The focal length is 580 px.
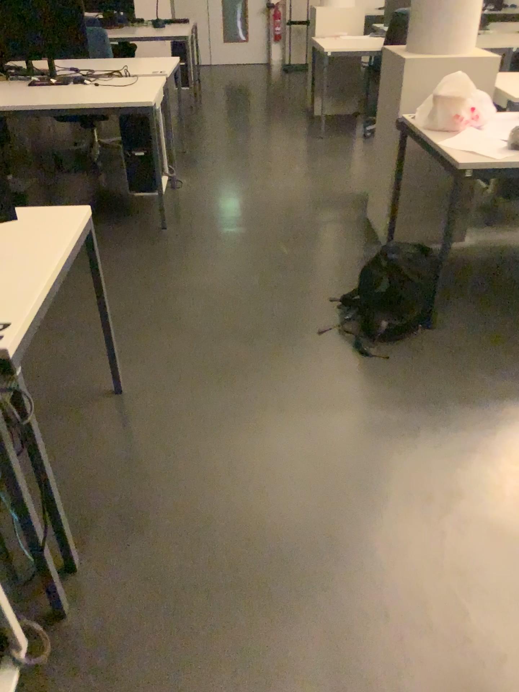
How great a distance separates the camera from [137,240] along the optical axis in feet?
11.1

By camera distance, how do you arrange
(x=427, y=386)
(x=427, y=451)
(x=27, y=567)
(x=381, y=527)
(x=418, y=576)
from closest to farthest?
(x=27, y=567) < (x=418, y=576) < (x=381, y=527) < (x=427, y=451) < (x=427, y=386)

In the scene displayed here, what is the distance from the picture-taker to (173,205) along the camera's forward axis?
3848 mm

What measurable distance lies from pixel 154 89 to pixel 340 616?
295cm

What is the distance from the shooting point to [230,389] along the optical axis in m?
2.21

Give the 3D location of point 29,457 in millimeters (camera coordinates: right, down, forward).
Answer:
(-485, 251, 1220)

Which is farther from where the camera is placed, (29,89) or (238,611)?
(29,89)

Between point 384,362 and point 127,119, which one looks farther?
point 127,119

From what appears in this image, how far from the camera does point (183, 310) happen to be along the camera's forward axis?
2.70m

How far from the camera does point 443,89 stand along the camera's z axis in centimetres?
246

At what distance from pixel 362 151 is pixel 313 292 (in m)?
2.43

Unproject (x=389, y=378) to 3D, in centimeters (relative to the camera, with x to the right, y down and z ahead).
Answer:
(51, 16, 224)

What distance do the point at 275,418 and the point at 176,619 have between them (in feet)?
2.61

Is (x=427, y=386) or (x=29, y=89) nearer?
(x=427, y=386)

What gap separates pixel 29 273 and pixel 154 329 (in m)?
1.15

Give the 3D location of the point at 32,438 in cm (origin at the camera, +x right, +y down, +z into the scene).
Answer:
(-48, 21, 122)

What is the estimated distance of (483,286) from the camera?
2.85 m

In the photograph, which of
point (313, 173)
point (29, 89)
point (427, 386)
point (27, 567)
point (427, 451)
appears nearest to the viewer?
point (27, 567)

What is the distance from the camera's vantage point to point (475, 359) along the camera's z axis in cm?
234

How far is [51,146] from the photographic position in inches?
175

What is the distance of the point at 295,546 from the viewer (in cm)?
161

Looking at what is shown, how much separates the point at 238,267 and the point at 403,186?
954 mm

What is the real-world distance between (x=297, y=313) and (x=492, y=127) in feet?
3.94
